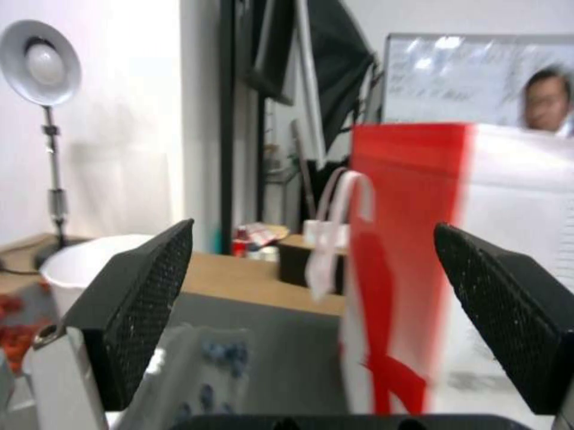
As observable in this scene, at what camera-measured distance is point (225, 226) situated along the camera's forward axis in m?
1.03

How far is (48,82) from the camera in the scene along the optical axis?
0.58 m

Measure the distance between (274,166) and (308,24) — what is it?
903mm

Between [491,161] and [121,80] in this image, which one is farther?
[121,80]

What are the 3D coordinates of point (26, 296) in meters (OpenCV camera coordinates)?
(-0.551, 0.125, 0.607)

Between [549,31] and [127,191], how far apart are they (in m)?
2.99

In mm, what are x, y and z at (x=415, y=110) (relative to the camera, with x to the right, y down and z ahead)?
(1071, -670, 2363)

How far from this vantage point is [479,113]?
7.568 ft

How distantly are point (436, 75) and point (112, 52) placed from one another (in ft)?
7.64

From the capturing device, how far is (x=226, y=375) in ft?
1.48

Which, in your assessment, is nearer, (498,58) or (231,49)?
(231,49)

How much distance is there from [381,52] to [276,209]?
1.42m

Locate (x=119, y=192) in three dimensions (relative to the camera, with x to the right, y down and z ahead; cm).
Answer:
(-52.3, -5.9, 89.8)

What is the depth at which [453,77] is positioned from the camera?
2.29 metres

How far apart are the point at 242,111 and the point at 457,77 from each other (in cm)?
197.1

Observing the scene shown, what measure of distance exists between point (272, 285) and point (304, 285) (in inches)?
3.22

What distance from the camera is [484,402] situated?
19.4 cm

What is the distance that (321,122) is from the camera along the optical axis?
4.288ft

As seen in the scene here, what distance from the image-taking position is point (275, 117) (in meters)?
2.83

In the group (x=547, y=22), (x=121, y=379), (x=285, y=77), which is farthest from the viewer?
(x=547, y=22)

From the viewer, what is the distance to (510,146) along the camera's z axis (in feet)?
0.52

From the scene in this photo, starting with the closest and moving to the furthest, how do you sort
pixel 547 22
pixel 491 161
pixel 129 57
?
1. pixel 491 161
2. pixel 129 57
3. pixel 547 22

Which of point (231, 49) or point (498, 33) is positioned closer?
point (231, 49)
